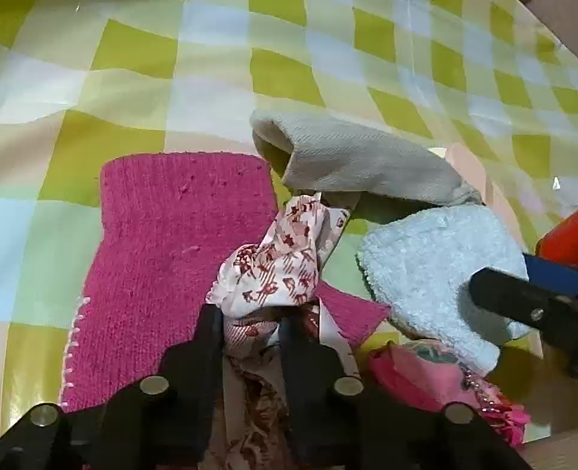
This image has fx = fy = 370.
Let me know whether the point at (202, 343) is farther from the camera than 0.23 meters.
no

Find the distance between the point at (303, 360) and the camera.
Its depth is about 0.096 meters.

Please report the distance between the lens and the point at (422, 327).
Roughly 0.158 meters.

